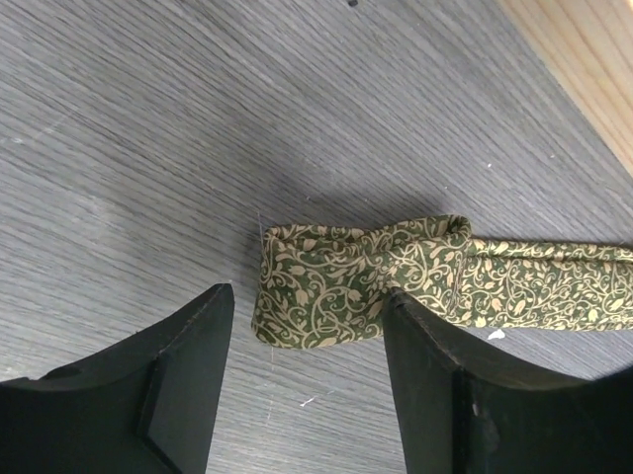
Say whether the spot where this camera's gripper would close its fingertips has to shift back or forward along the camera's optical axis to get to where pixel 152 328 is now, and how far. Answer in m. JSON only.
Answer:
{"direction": "back", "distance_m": 0.048}

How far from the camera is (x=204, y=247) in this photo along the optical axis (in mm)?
154

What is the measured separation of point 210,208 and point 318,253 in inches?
1.69

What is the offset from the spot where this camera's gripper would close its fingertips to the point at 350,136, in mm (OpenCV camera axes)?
(16, -56, 5)

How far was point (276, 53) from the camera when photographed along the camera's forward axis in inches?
5.31

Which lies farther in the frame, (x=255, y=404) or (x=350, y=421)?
(x=350, y=421)

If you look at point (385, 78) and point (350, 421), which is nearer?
point (385, 78)

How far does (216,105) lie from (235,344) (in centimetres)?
9.6

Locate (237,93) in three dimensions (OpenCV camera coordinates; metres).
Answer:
(-0.025, -0.046, 0.136)

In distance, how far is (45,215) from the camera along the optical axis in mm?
133

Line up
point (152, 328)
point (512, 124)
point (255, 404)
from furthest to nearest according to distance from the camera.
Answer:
point (255, 404) > point (512, 124) > point (152, 328)

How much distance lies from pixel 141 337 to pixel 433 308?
10.0 cm

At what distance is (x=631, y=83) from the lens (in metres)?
0.139

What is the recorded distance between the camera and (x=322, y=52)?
5.47 inches

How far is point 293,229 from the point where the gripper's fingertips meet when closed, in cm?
2.4

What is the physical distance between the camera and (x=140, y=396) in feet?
0.228

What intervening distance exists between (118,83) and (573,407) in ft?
0.436

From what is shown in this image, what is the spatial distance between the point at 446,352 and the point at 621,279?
0.605 ft

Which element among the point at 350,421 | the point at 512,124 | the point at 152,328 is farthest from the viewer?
the point at 350,421

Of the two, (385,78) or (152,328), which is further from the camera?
(385,78)

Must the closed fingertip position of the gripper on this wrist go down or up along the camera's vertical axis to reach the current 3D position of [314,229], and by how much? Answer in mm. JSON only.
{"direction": "up", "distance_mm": 23}

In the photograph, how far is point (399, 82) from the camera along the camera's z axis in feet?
0.495

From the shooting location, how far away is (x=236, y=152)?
0.472 ft

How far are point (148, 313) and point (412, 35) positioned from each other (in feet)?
0.449

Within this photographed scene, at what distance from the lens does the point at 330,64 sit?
141 mm

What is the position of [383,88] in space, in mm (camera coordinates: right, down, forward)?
(23, -52, 150)

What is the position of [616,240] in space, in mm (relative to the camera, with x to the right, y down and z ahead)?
(158, 2, 224)
